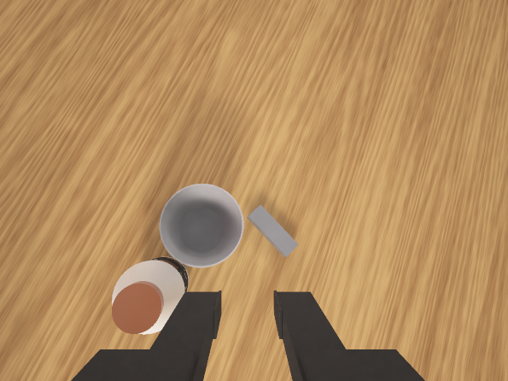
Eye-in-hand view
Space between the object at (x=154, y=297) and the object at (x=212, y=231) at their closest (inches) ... 0.2
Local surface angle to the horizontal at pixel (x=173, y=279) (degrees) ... 64
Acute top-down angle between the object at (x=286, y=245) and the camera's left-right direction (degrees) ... 46
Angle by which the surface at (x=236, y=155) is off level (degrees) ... 0
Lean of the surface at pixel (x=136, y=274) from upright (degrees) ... 26
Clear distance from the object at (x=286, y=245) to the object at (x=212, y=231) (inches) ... 1.1
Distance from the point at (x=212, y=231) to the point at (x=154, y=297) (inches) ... 5.9
